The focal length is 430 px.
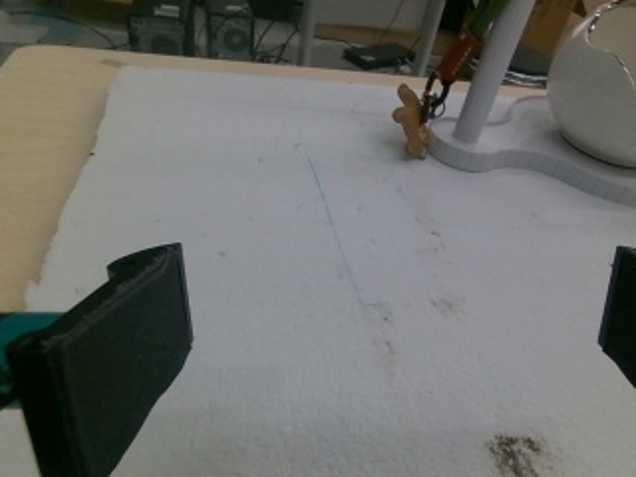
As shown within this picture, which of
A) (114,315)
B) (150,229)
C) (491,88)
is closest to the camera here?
(114,315)

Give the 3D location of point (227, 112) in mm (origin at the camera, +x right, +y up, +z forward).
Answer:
(-67, 95, 330)

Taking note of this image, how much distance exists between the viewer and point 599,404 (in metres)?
0.181

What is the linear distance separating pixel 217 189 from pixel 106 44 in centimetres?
209.9

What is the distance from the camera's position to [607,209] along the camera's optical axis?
0.998 ft

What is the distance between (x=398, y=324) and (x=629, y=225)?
0.213 metres

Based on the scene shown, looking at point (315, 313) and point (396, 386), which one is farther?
point (315, 313)

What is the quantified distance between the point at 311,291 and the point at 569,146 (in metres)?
0.272

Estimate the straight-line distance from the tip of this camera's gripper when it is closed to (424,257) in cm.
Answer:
13.3

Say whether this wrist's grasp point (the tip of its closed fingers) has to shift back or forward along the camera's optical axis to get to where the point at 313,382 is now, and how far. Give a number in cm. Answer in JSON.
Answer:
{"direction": "forward", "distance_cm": 6.2}

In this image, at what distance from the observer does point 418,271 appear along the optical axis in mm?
230

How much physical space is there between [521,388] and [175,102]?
29.7 centimetres

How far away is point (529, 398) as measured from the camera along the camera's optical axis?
7.06 inches

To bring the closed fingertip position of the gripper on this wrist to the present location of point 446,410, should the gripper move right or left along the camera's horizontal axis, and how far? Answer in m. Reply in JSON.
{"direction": "right", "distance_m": 0.033}

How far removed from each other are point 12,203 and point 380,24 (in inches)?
86.39

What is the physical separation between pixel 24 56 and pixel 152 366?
0.434 meters

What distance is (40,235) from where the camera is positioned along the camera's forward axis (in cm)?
24.0

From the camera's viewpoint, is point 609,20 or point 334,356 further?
point 609,20

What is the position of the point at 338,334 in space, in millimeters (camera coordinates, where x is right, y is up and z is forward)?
(10, -43, 193)

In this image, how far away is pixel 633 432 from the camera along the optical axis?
173 millimetres

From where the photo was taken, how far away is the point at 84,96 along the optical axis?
14.05 inches

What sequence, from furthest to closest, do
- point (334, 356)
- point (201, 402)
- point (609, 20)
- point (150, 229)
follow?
point (609, 20)
point (150, 229)
point (334, 356)
point (201, 402)

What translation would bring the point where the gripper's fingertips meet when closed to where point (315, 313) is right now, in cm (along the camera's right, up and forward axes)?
(-2.0, -2.7, 8.8)

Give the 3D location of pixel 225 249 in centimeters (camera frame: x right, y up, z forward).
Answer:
(-4.6, -0.6, 22.4)

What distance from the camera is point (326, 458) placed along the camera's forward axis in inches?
6.02

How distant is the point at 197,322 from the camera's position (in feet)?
0.621

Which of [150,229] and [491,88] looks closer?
[150,229]
